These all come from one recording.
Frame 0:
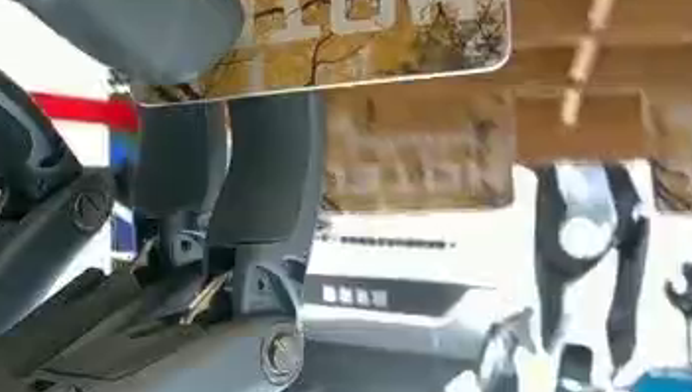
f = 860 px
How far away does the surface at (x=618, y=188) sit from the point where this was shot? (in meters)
1.93 m.
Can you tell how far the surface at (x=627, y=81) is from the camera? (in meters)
0.23 m.
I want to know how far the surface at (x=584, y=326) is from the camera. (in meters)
1.92 m.
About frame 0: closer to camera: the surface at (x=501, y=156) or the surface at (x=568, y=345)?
The surface at (x=501, y=156).
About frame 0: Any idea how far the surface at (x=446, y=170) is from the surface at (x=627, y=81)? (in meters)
0.05 m.
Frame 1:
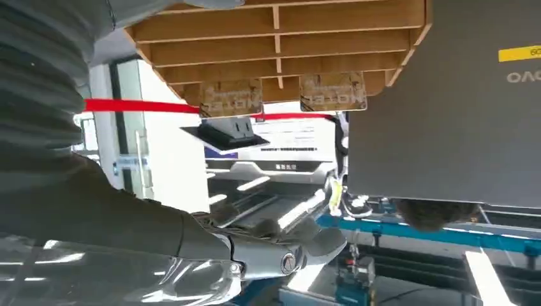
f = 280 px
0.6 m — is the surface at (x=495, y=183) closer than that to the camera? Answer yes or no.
Yes.
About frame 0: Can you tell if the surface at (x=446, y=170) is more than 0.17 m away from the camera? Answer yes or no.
Yes.
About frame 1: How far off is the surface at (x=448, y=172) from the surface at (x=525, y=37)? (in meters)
0.15 m.
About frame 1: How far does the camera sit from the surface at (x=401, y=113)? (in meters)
0.30 m.
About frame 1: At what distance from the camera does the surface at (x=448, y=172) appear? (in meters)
0.27 m.
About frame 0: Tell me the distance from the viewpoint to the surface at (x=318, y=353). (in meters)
6.43 m.
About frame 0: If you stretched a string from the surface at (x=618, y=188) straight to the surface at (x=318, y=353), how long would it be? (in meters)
4.72 m.
